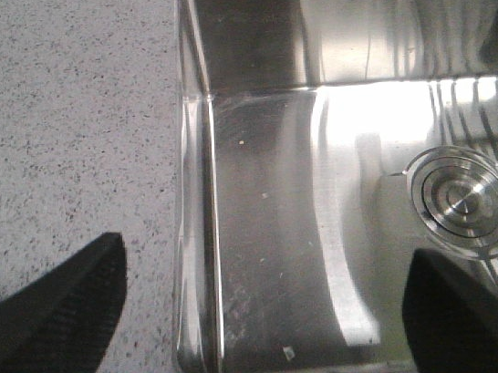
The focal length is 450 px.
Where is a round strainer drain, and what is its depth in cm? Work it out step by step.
Position in the image: (463, 201)
Edges: (445, 147), (481, 256)
Size in the image = √((481 - 445)² + (256 - 147)²) = 115 px
True size ≈ 12.7 cm
Distance from the camera = focal length · true size / size in the image = 450 · 12.7 / 115 = 49.7 cm
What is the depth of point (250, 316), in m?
0.429
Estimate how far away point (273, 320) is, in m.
0.429
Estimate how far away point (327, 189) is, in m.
0.497
